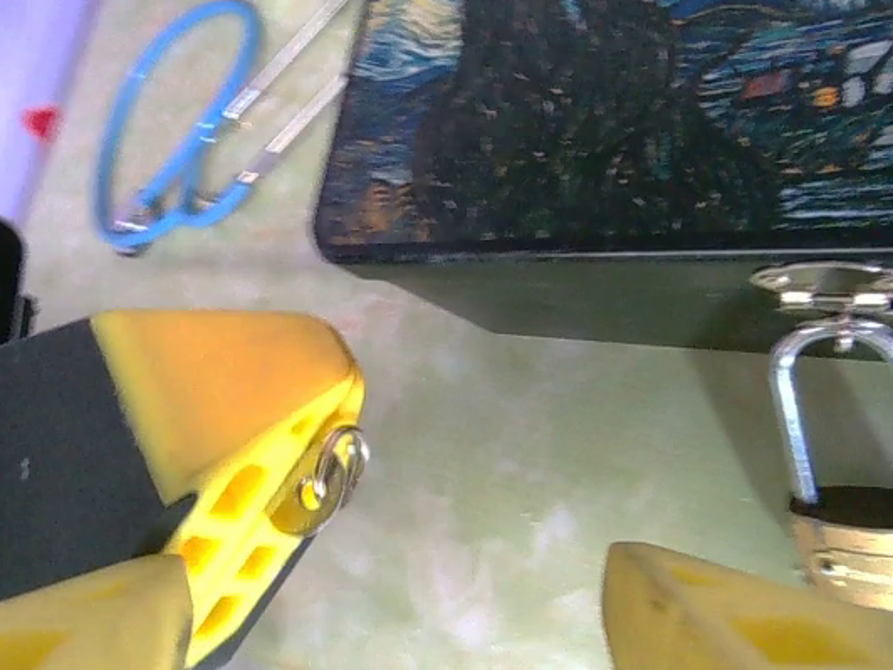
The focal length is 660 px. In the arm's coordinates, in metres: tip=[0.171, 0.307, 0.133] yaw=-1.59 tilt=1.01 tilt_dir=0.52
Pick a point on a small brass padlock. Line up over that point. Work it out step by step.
Small brass padlock: at (855, 533)
Going straight down, the gripper lands at: (674, 576)
Error right in the image ≈ 0.047 m
Error up in the image ≈ 0.007 m
Image right, in the arm's axes = (cos(yaw), sin(yaw)) = (cos(-1.59), sin(-1.59)) = (-0.019, -1.000)
Image up, in the arm's axes = (-sin(yaw), cos(yaw)) = (1.000, -0.019)
Move = error right * image right + error up * image up = 0.047 * (-0.019, -1.000) + 0.007 * (1.000, -0.019) = (0.006, -0.047) m
Goal = tip + move = (0.171, 0.307) + (0.006, -0.047) = (0.177, 0.260) m
Distance to move = sqrt(0.006^2 + (-0.047)^2) = 0.047 m
Lined up already (within 0.02 m)? 0.047 >= 0.02, so no
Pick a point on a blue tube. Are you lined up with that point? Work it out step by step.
Blue tube: at (183, 168)
Going straight down, the gripper lands at: (674, 576)
Error right in the image ≈ -0.238 m
Error up in the image ≈ 0.234 m
Image right, in the arm's axes = (cos(yaw), sin(yaw)) = (cos(-1.59), sin(-1.59)) = (-0.019, -1.000)
Image up, in the arm's axes = (-sin(yaw), cos(yaw)) = (1.000, -0.019)
Move = error right * image right + error up * image up = -0.238 * (-0.019, -1.000) + 0.234 * (1.000, -0.019) = (0.239, 0.234) m
Goal = tip + move = (0.171, 0.307) + (0.239, 0.234) = (0.410, 0.541) m
Distance to move = sqrt(0.239^2 + 0.234^2) = 0.334 m
Lined up (within 0.02 m)? 0.334 >= 0.02, so no
